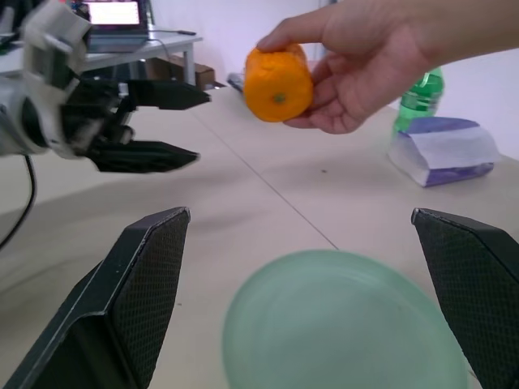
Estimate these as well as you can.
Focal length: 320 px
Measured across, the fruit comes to 5.8 cm.
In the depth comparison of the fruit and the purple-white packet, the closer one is the fruit.
